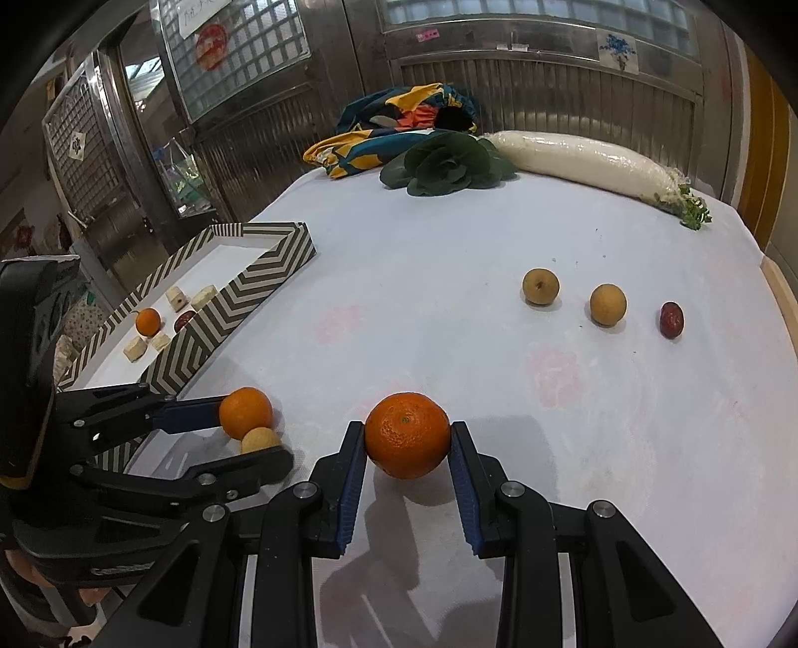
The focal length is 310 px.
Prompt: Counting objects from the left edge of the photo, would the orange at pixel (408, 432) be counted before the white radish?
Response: yes

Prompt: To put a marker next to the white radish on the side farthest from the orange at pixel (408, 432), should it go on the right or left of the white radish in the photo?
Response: right

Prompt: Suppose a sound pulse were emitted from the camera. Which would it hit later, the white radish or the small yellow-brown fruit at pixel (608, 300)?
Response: the white radish

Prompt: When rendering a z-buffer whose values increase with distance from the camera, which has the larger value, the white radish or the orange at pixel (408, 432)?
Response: the white radish

